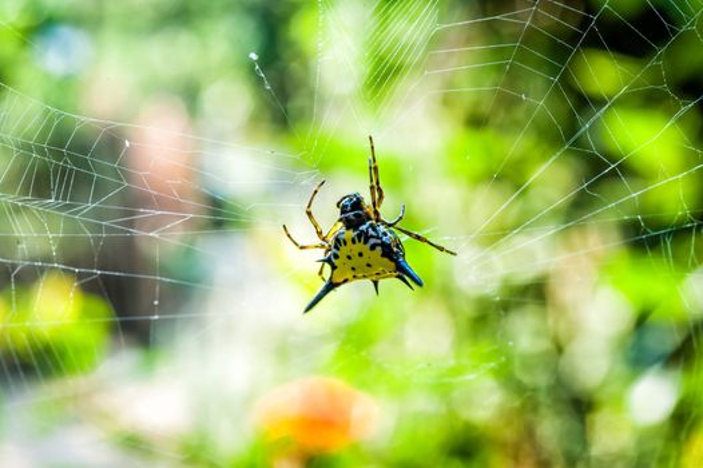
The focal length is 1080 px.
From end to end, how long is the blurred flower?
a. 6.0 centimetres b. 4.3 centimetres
a
